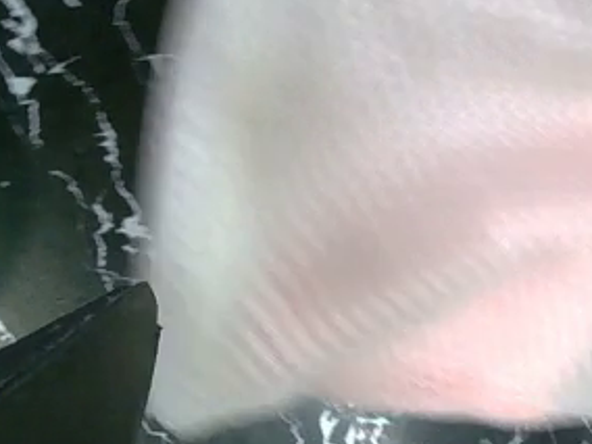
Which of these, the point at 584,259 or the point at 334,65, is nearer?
the point at 334,65

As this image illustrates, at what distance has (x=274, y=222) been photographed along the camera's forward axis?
0.553ft

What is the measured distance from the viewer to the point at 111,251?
34.6cm

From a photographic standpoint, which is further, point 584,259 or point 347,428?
point 347,428

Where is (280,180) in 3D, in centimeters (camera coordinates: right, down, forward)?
(-0.3, -0.8, 16.7)

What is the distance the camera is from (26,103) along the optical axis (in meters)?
0.333

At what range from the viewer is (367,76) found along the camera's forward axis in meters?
0.169

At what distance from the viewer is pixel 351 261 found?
0.175 meters

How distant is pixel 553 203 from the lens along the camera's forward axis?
185mm

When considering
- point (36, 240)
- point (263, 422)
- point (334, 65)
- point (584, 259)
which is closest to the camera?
point (334, 65)

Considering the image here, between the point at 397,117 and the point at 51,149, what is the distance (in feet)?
0.663

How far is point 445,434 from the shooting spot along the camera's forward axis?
1.272ft

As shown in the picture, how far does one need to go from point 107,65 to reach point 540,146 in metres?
0.209

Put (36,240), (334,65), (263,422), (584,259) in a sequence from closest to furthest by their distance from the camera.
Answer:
(334,65) < (584,259) < (36,240) < (263,422)

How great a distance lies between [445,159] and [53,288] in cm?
21.4

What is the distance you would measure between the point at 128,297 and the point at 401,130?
0.068 meters

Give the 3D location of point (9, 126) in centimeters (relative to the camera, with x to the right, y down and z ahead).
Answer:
(-11.0, -3.8, 33.3)

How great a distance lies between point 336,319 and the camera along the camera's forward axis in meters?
0.182

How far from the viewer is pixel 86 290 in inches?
13.62

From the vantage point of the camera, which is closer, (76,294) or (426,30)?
(426,30)

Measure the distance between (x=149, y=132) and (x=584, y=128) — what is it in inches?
8.10

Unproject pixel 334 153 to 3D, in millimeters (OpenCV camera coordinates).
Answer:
(8, -14, 170)

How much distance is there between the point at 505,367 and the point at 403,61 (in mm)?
86
